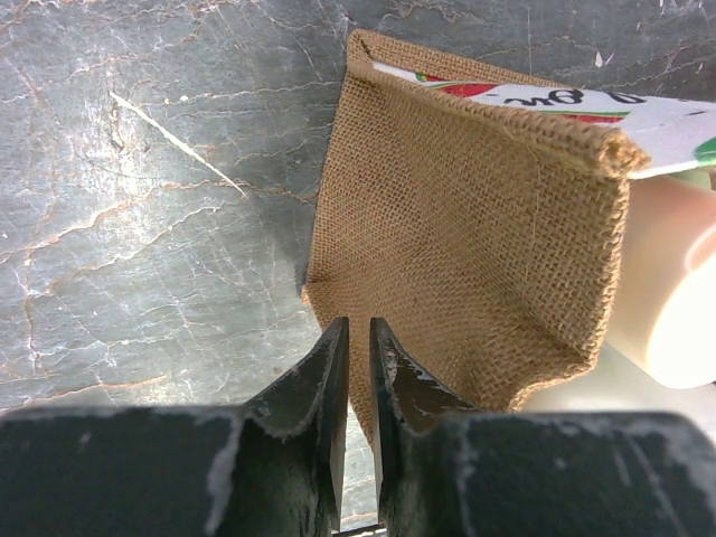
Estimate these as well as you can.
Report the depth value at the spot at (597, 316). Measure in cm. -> ~9.7 centimeters
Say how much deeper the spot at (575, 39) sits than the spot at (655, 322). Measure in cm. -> ~12.9 centimeters
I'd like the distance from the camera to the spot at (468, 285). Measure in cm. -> ~14.3 centimeters
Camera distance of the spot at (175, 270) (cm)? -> ~21.8 centimeters
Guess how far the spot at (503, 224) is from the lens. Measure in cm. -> ~12.0 centimeters
